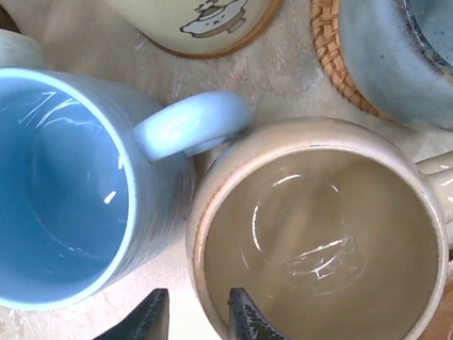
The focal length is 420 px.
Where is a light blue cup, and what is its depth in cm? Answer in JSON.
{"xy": [51, 180], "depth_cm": 23.1}
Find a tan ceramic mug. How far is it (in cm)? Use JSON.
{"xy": [314, 217], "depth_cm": 21.6}
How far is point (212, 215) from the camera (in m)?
0.142
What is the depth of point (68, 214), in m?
0.234
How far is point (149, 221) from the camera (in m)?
0.162
